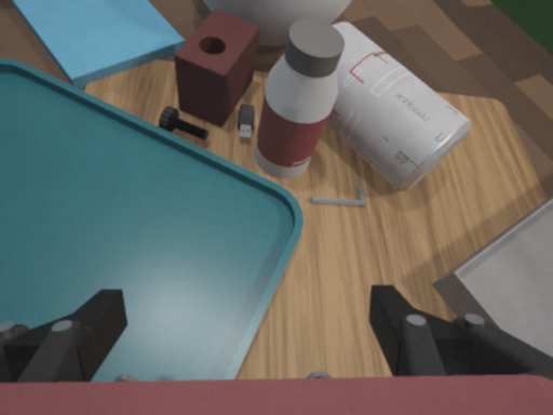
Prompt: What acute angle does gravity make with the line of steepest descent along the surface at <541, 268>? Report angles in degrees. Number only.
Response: 90

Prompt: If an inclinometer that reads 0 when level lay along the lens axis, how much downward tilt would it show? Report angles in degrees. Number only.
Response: 60

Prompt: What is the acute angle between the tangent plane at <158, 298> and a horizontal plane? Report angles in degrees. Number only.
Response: 0

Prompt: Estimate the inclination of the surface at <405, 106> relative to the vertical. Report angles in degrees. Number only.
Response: 64

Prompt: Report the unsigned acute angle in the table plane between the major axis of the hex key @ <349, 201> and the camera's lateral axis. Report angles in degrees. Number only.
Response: 1

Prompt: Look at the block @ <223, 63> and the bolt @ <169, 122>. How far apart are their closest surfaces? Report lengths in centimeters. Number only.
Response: 1

